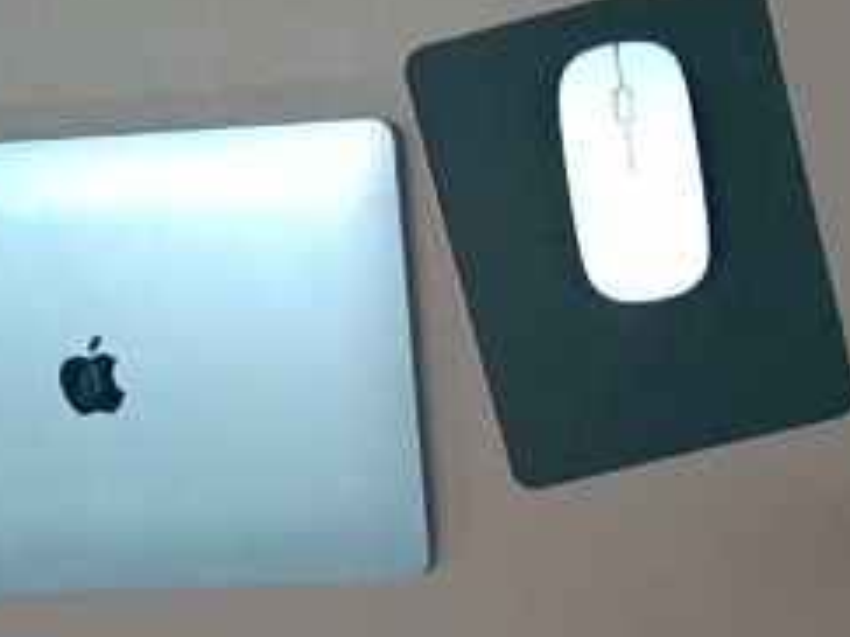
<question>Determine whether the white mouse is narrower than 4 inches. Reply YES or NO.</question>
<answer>YES</answer>
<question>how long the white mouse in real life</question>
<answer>4.4 inches</answer>
